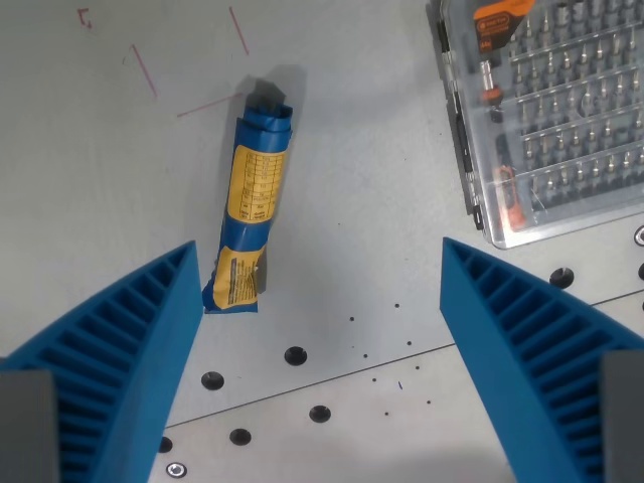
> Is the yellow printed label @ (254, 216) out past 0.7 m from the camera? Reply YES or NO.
NO
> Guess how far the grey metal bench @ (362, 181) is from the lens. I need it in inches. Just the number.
16.6
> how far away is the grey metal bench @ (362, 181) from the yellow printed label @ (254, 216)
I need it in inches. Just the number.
3.2
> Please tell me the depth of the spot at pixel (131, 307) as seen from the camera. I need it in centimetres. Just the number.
12.9
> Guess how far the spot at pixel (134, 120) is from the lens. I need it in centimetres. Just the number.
39.9
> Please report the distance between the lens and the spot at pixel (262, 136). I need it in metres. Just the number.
0.369
